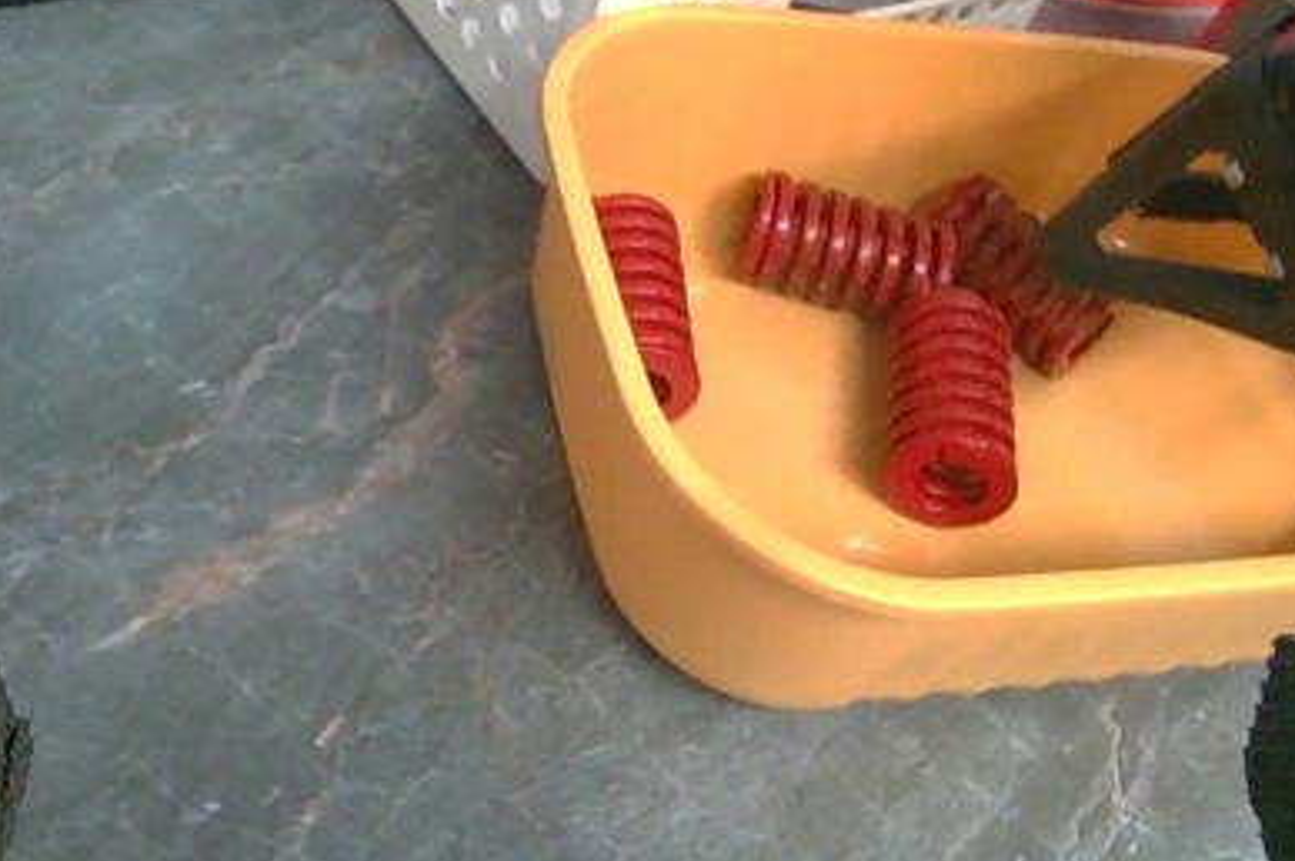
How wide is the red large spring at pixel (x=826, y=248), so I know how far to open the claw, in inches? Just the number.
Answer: 1.1
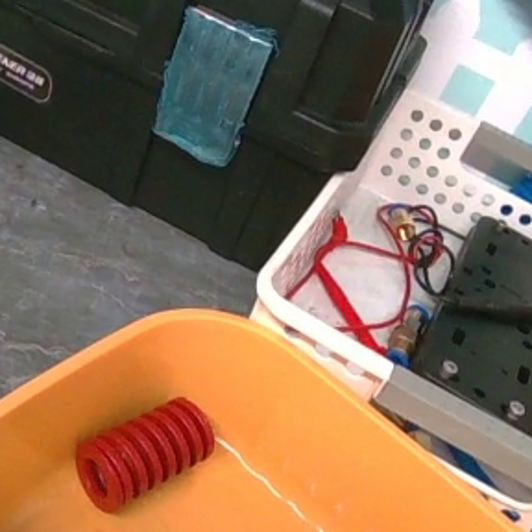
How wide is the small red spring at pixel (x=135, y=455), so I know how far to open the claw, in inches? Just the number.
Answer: 1.0
